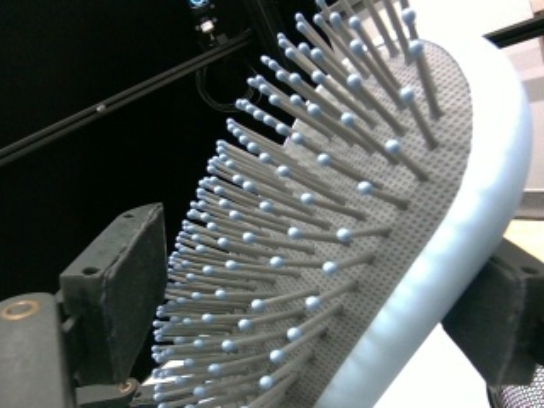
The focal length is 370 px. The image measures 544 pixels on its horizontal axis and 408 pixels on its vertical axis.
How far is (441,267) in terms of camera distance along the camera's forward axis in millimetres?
65

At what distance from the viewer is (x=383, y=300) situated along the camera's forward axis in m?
0.070

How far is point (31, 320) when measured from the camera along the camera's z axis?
6.1 cm

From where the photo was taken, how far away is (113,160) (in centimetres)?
121.4

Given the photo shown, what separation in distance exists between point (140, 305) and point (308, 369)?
1.55 inches

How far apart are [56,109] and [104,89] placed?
16.3 centimetres

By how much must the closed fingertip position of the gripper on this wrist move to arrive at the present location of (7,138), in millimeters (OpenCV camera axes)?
(-771, -197, 920)

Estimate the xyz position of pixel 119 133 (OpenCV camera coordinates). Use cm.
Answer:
(-51.2, -23.8, 121.9)

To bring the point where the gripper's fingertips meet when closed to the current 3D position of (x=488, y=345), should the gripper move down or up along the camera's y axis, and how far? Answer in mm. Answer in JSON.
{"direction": "down", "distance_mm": 22}

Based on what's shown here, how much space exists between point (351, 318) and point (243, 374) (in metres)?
0.045

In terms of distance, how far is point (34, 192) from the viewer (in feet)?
3.530

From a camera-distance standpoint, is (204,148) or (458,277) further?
(204,148)

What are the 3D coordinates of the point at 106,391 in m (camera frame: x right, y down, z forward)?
(-0.070, 0.079, 0.152)

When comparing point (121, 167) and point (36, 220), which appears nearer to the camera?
point (36, 220)

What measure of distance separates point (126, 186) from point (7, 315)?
1277 mm

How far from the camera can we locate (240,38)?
4.663ft

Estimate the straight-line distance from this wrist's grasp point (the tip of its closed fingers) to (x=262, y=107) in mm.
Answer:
1493

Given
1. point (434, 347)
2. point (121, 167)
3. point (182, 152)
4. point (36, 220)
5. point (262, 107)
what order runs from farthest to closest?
point (262, 107), point (182, 152), point (121, 167), point (36, 220), point (434, 347)

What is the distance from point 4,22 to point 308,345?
52.82 inches

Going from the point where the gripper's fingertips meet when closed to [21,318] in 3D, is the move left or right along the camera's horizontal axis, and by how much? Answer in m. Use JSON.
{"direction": "left", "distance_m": 0.047}

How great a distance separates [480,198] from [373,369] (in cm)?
3.9

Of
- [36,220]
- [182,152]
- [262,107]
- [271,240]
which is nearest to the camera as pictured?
[271,240]

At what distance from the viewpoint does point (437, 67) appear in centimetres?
7.4

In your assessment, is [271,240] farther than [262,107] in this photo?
No

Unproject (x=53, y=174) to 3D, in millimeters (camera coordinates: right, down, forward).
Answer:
(-671, -92, 1102)

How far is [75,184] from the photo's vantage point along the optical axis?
45.12 inches

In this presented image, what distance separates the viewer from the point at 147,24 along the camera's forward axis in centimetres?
126.8
